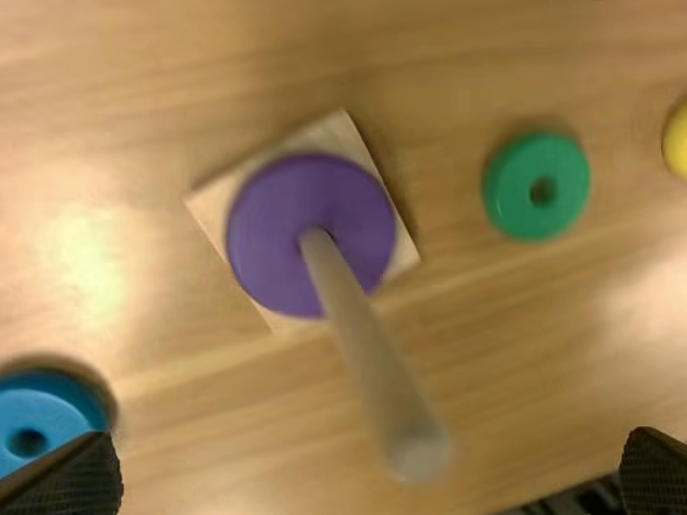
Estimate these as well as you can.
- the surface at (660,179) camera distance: 31cm
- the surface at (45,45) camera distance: 23cm
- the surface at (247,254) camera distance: 23cm
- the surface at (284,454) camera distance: 32cm
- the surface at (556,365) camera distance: 33cm
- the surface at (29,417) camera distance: 26cm
